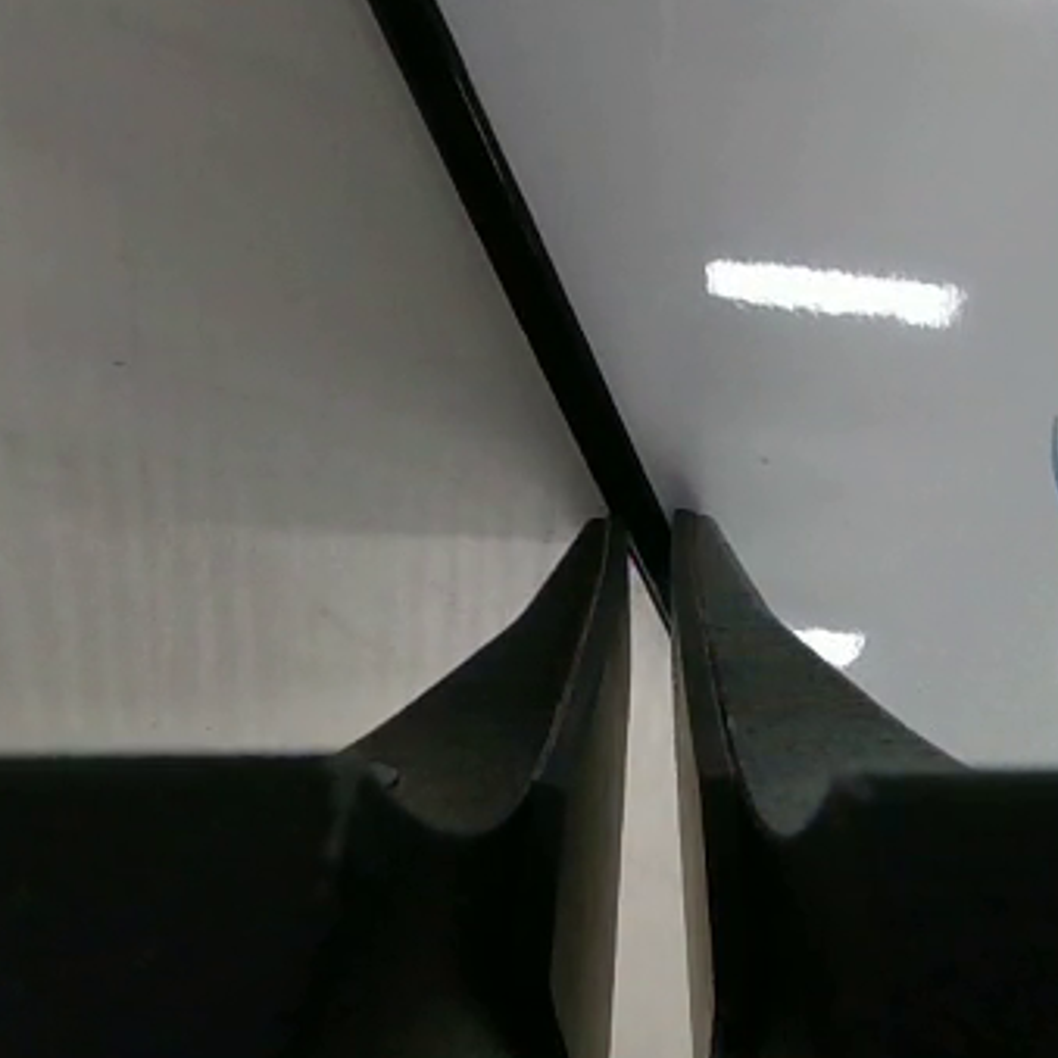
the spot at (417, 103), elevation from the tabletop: 0.0 centimeters
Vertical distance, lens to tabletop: 12.1 centimeters
